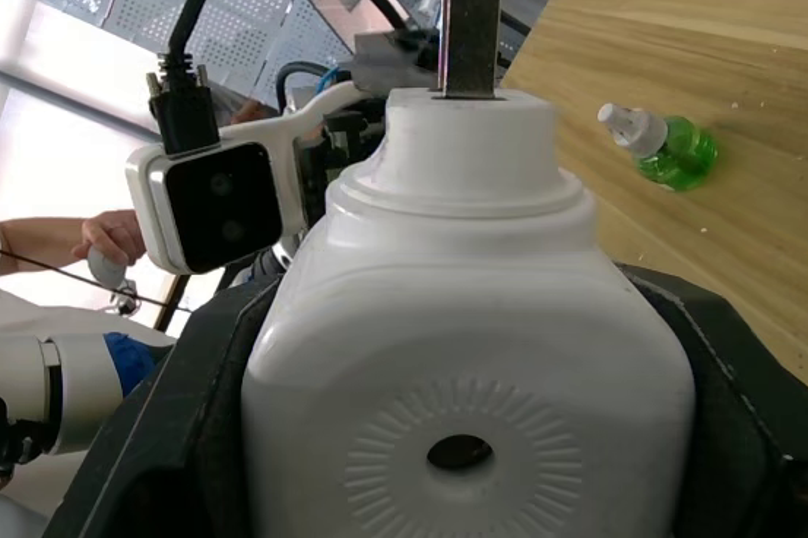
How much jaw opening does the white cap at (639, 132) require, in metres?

0.026

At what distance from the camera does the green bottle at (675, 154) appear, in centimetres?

36.8

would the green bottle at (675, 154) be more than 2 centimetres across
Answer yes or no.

Yes.

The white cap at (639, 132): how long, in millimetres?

45

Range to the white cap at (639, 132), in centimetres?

36.3

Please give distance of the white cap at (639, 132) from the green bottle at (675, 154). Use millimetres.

30

